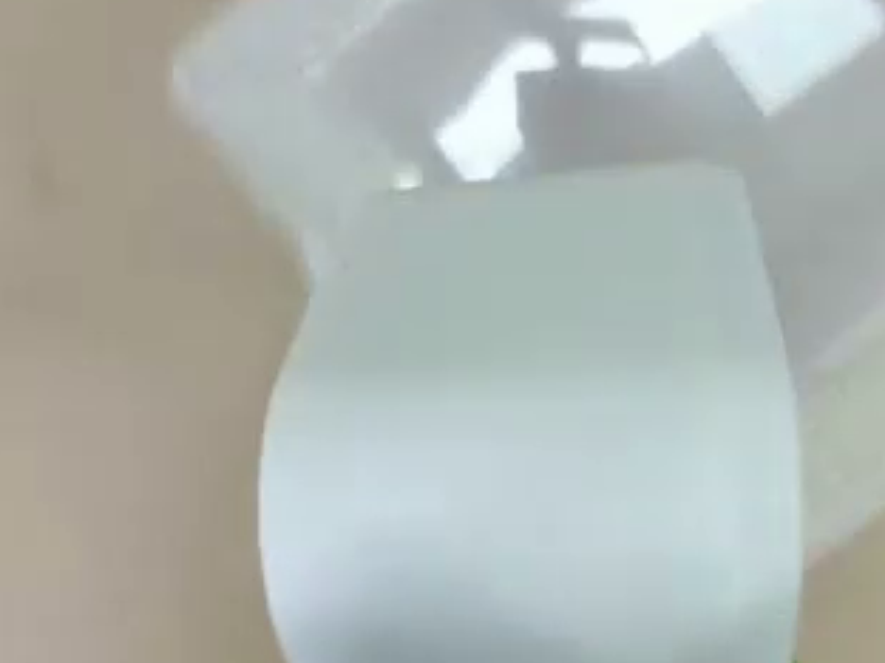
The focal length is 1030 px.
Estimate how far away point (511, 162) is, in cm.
32.8
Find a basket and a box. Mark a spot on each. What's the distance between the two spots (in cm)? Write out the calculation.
Basket: at (432, 35), depth ≈ 31.9 cm
Box: at (537, 494), depth ≈ 7.9 cm
Gap in the image plane ≈ 11.1 cm
Depth gap = 31.9 − 7.9 = 24.0 cm
Straight-line distance = √(gap in the image plane² + depth gap²) = √(11.1² + 24.0²) = 26.4 cm
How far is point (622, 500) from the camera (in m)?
0.078
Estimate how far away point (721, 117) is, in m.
0.321
